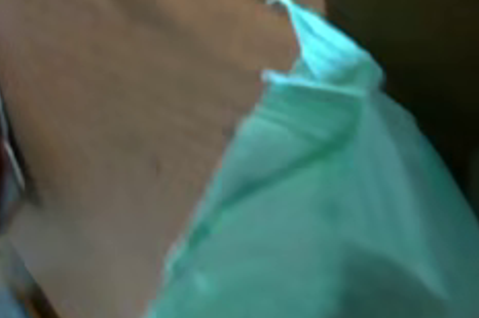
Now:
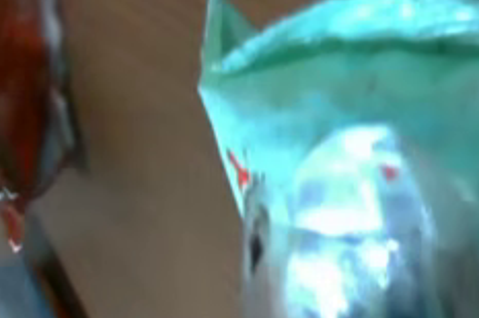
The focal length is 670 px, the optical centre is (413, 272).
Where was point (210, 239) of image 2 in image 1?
[132, 250]
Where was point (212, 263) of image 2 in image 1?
[139, 270]
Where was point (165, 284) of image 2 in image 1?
[113, 293]
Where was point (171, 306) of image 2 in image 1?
[121, 312]
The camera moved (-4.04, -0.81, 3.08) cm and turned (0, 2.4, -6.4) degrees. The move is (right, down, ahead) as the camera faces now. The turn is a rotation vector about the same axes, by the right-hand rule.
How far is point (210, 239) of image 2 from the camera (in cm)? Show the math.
Match in image 1: (132, 250)
Lens distortion: small
Without the rotation = (132, 250) rotated by (0, -2.4, 6.4) degrees = (103, 216)
Disparity in x = 103 - 210 = -107 px
Pixels from centre = 103 - 413 = -310 px
Depth = (focal length · move right - pixels from centre · move ahead) / disparity = (670 · (-4.04) - (-310) · 3.08) / (-107) = (-2706.8 - (-954.8)) / (-107) = -1752 / (-107) = 16.4 cm
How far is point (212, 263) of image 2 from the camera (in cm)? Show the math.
Match in image 1: (139, 270)
Lens distortion: small
Without the rotation = (139, 270) rotated by (0, -2.4, 6.4) degrees = (108, 237)
Disparity in x = 108 - 212 = -104 px
Pixels from centre = 108 - 413 = -305 px
Depth = (focal length · move right - pixels from centre · move ahead) / disparity = (670 · (-4.04) - (-305) · 3.08) / (-104) = (-2706.8 - (-939.4)) / (-104) = -1767.4 / (-104) = 17.0 cm
